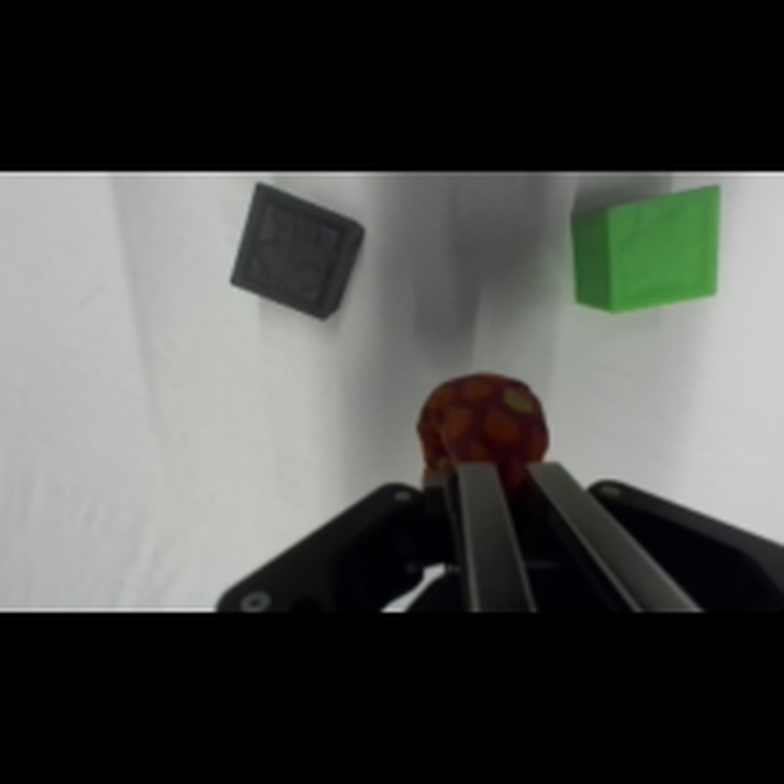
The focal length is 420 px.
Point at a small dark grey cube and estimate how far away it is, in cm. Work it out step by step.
Pixel: (299, 250)
Edge pixels: (277, 299), (314, 205)
Size in the image = sqrt((314 - 277)^2 + (299 - 205)^2) = 101 px
Physical size: about 5.3 cm
Depth = focal length * physical size / size in the image = 420 * 5.3 / 101 = 22.0 cm
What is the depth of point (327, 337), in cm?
29.1
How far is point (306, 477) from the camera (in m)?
0.32
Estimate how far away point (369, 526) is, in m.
0.10
